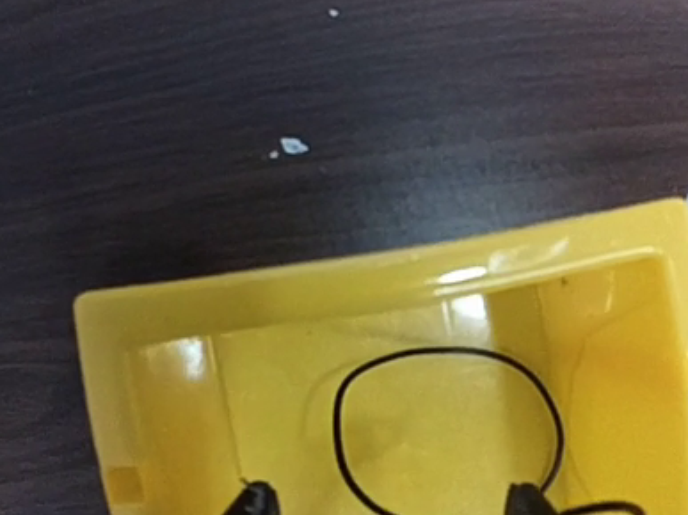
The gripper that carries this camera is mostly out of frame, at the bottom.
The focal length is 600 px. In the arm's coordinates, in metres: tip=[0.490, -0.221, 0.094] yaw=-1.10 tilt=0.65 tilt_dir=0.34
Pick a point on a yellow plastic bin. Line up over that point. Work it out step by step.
Yellow plastic bin: pixel (205, 428)
Where the gripper would land: (365, 436)
Error right in the picture ≈ -0.042 m
Error up in the picture ≈ 0.006 m
Picture right, in the arm's axes = (cos(yaw), sin(yaw)) = (cos(-1.10), sin(-1.10)) = (0.454, -0.891)
Picture up, in the arm's axes = (-sin(yaw), cos(yaw)) = (0.891, 0.454)
Move = error right * picture right + error up * picture up = -0.042 * (0.454, -0.891) + 0.006 * (0.891, 0.454) = (-0.014, 0.040) m
New position = tip + move = (0.490, -0.221) + (-0.014, 0.040) = (0.476, -0.181) m
Distance to move = sqrt((-0.014)^2 + 0.040^2) = 0.042 m
Lined up before moving (within 0.02 m)? 0.042 >= 0.02, so no
